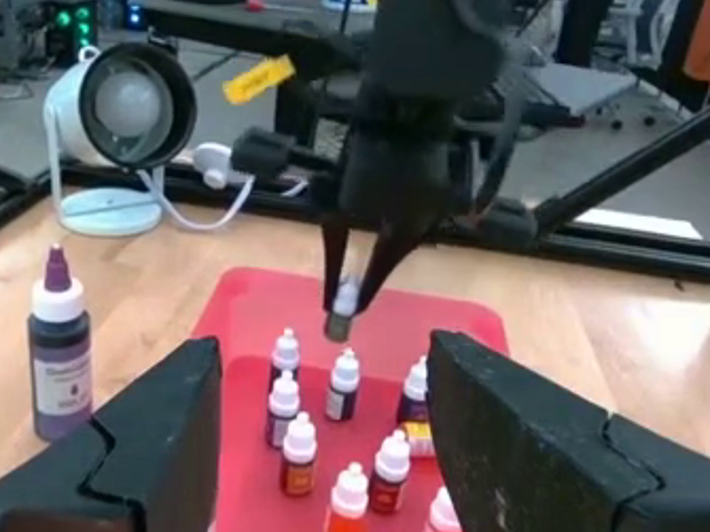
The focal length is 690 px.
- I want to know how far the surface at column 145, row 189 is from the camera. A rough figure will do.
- About 75 centimeters.
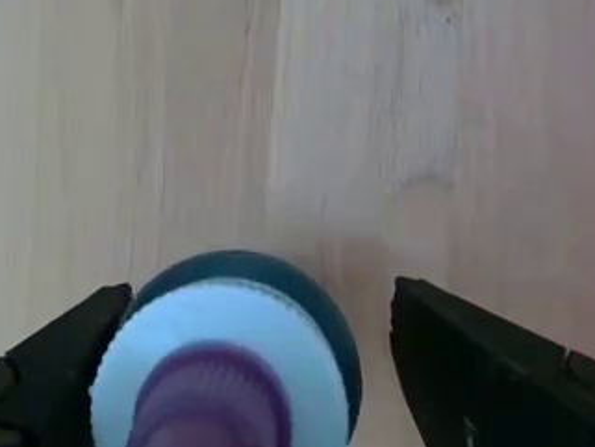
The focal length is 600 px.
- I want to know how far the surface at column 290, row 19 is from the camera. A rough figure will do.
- About 16 centimeters.
